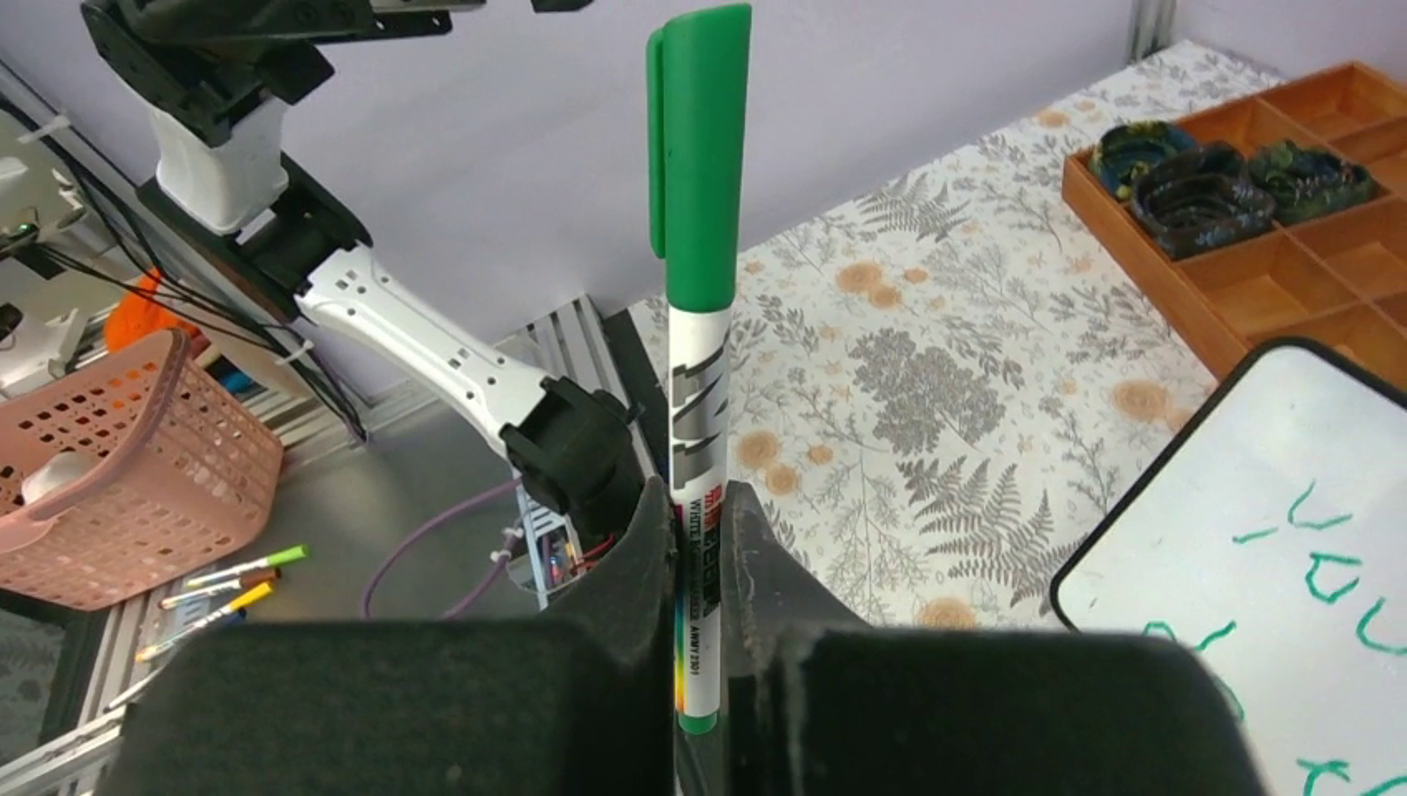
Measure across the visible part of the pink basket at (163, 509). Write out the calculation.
Actual size ≈ 23.9 cm
Opposite edges: (74, 374), (170, 578)
Size in the image = sqrt((170 - 74)^2 + (578 - 374)^2) = 225 px
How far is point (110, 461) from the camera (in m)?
0.597
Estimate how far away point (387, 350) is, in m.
0.514
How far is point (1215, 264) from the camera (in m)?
0.559
